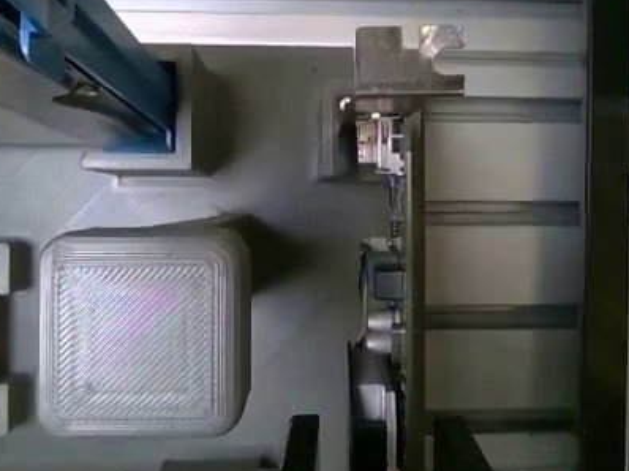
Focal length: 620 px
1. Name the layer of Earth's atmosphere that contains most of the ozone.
The stratosphere
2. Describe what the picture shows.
A top-down view shows a circuit board with a metal bracket standing on edge, beside a grey block with a ridged top and a blue part in a grey holder.
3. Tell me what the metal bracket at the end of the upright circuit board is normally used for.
It is normally used to fasten an expansion card to a computer case.
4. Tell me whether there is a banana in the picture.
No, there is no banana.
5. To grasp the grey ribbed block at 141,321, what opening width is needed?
3 centimetres
